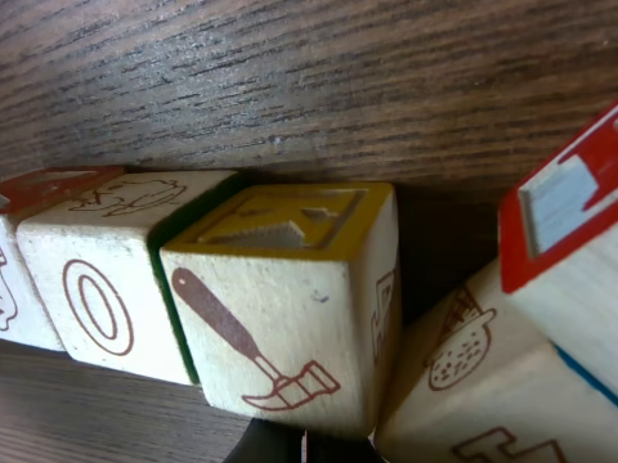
Out of the spot at pixel 251,179 and the spot at pixel 448,412, the one further from the camera is the spot at pixel 251,179.
From the lens, the spot at pixel 146,34 is about 7.8 centimetres away.
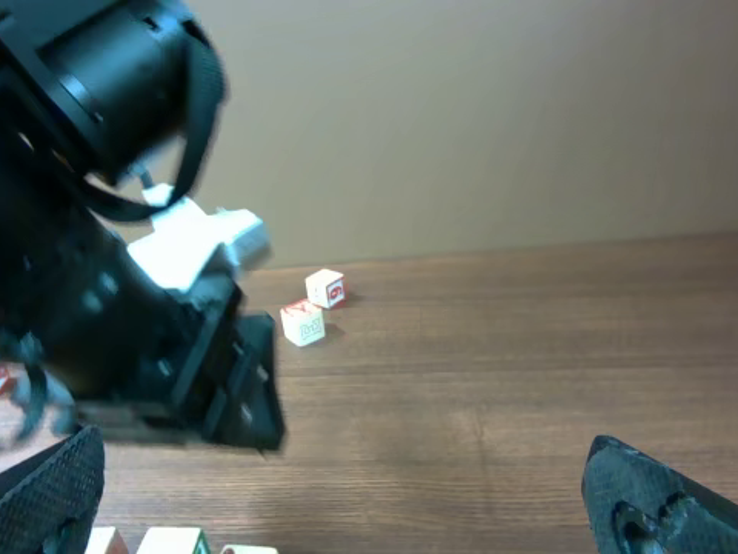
Out of the spot at pixel 692,365 and the spot at pixel 715,482, the one further from the camera is the spot at pixel 692,365.
From the lens, the spot at pixel 172,496 is about 31.9 centimetres away.
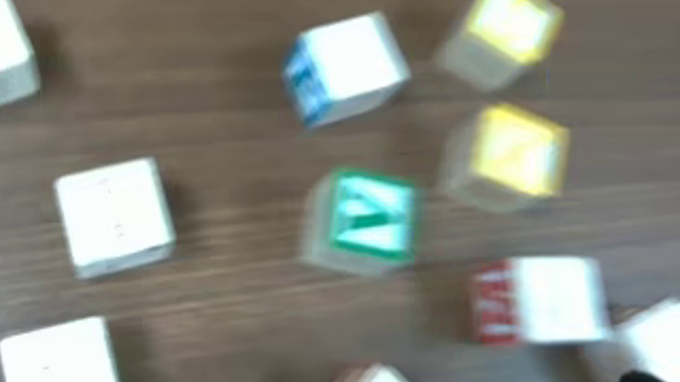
From the lens, the spot at pixel 71,96 is about 25.0 centimetres away.
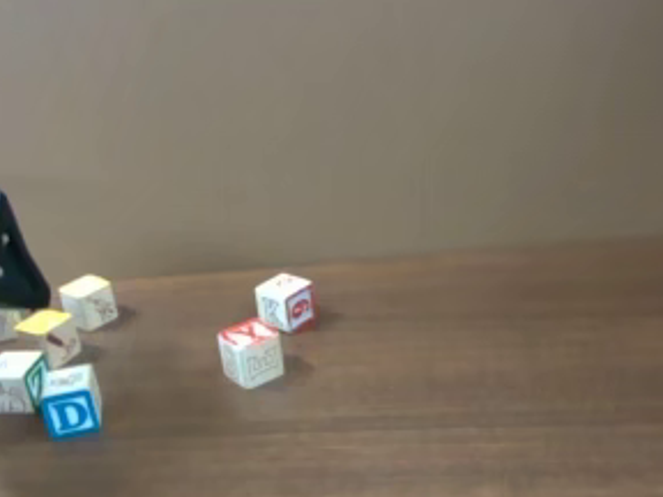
From the lens, the spot at pixel 456,452 is about 38.9 centimetres away.
